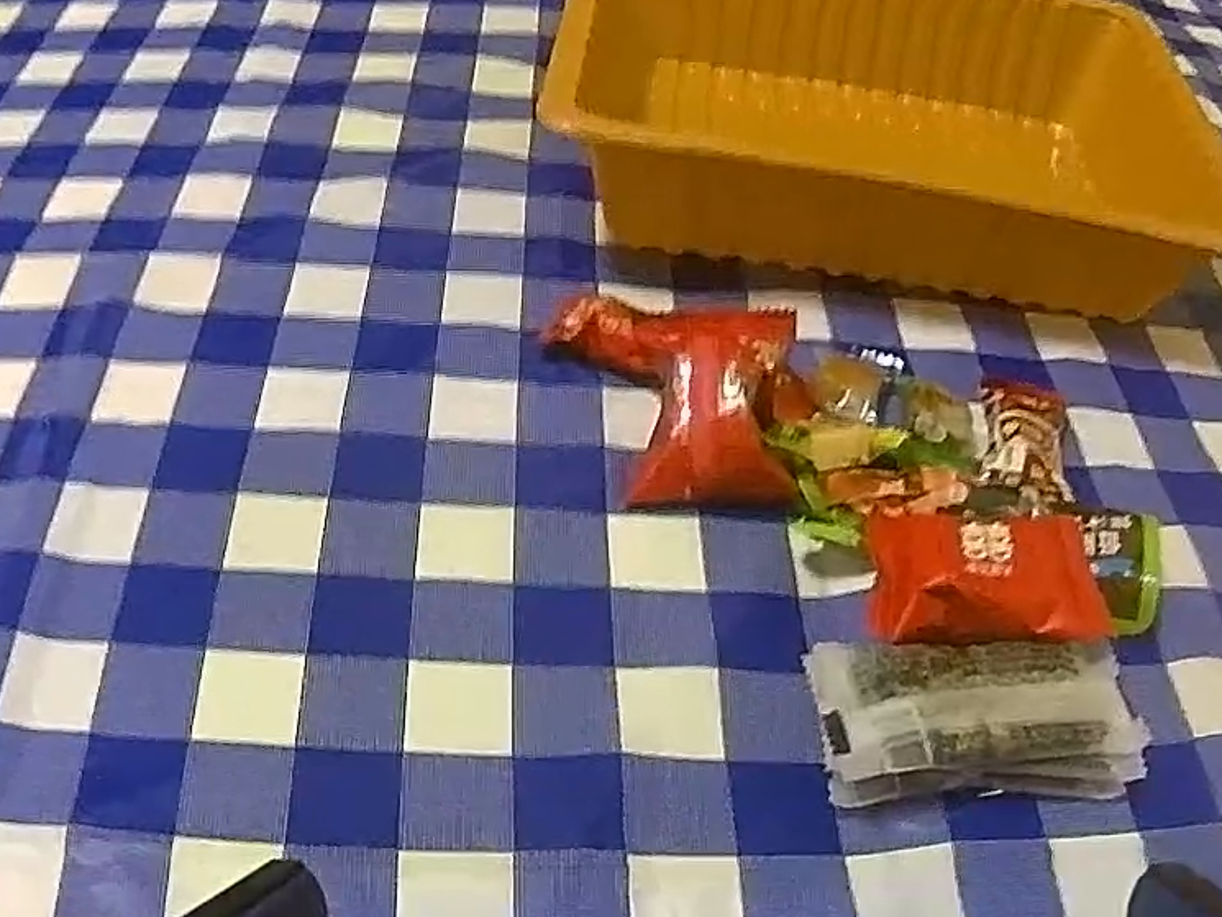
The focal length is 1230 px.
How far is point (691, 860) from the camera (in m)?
0.295
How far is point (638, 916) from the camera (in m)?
0.282
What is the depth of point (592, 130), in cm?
38.5
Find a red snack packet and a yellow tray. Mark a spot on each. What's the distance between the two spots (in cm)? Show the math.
Red snack packet: pixel (947, 578), depth ≈ 32.8 cm
Yellow tray: pixel (847, 110), depth ≈ 54.7 cm
Gap in the image plane ≈ 22.0 cm
Depth gap = 54.7 - 32.8 = 21.9 cm
Total distance = √(gap in the image plane² + depth gap²) = √(22.0² + 21.9²) = 31.0 cm
